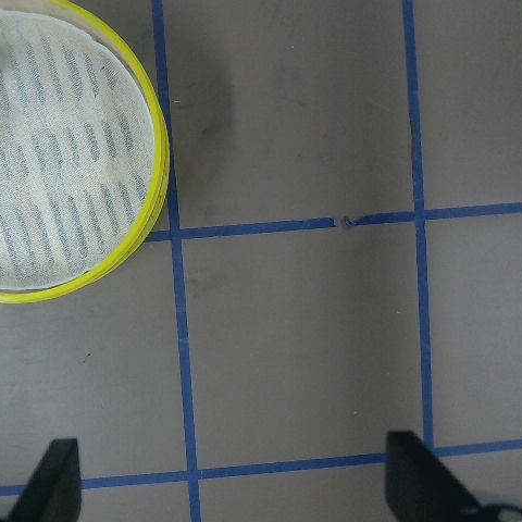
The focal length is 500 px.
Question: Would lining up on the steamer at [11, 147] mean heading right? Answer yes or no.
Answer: No.

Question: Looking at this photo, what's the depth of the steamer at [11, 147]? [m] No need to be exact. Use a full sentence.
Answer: The distance from the camera to the steamer at [11, 147] comes out to 0.40 meters.

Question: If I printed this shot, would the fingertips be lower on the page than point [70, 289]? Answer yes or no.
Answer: Yes.

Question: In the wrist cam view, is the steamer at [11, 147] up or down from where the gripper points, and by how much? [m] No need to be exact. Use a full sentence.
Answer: In the gripper frame, the vertical correction needed to align with the steamer at [11, 147] is 0.13 meters up.

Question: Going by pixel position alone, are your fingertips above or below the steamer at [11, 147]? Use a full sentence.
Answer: In the image, the fingertips are below the steamer at [11, 147].

